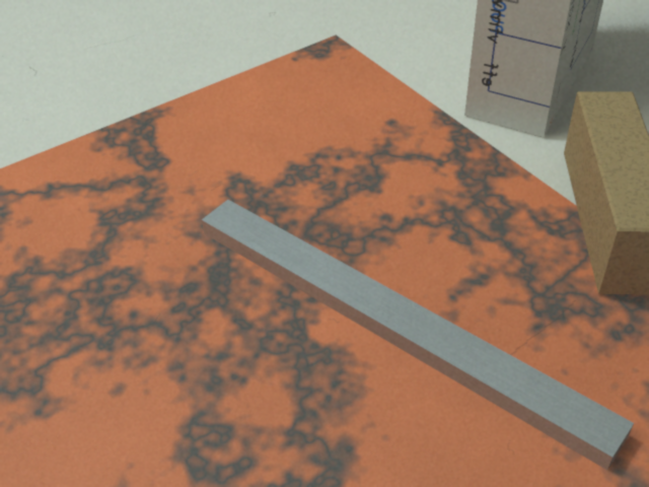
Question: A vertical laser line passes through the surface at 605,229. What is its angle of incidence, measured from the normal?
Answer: 90 deg

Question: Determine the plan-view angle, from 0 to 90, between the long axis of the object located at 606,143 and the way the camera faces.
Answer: 4 deg

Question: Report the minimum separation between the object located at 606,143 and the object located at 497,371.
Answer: 4.3 centimetres

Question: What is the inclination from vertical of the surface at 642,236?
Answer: 1 deg

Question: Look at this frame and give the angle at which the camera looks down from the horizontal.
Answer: 45 deg

